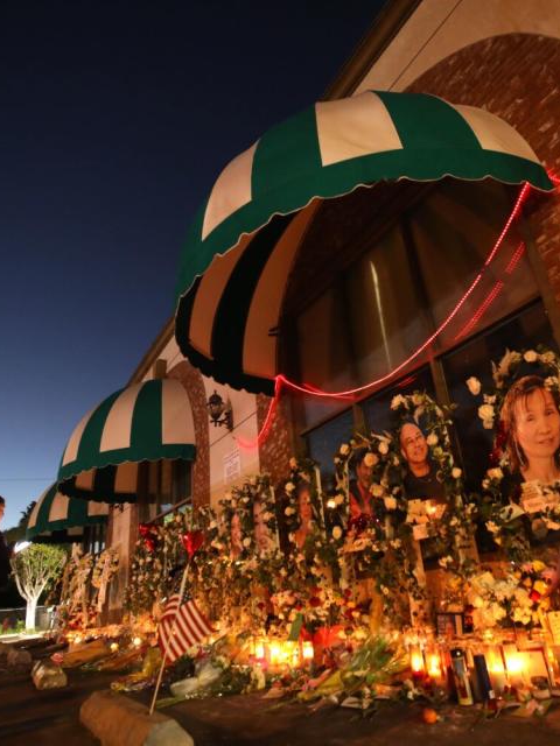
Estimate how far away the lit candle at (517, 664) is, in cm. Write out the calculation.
Edges: (510, 644), (519, 686)
Real size ≈ 25.0 cm
Apparent size = √((519 - 510)² + (686 - 644)²) = 43 px
Focal length ≈ 490 px
Depth = focal length × real size / apparent size = 490 × 25.0 / 43 = 284.9 cm
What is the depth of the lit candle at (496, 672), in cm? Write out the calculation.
Edges: (490, 646), (501, 691)
Real size ≈ 27.5 cm
Apparent size = √((501 - 490)² + (691 - 646)²) = 46 px
Depth = focal length × real size / apparent size = 490 × 27.5 / 46 = 292.9 cm
